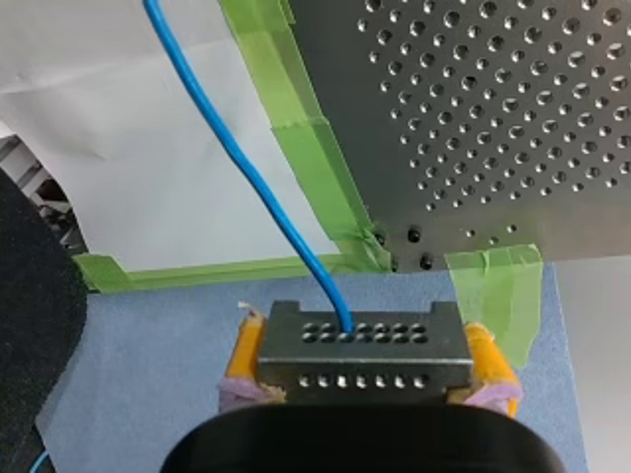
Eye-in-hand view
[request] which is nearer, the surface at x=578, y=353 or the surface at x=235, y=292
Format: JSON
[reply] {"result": "surface at x=578, y=353"}
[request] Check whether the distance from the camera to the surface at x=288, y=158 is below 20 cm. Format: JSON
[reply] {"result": false}
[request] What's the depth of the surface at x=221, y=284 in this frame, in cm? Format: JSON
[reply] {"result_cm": 66.0}
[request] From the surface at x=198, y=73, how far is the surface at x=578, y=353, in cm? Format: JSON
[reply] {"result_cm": 43.7}
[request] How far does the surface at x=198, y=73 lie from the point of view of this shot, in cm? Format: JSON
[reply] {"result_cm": 41.0}
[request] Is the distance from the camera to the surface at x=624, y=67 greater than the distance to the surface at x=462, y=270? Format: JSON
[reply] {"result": false}
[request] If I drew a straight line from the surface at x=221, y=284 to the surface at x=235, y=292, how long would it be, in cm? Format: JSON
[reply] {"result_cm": 1.7}
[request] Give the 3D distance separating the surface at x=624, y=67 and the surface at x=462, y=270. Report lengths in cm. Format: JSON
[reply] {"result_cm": 19.7}
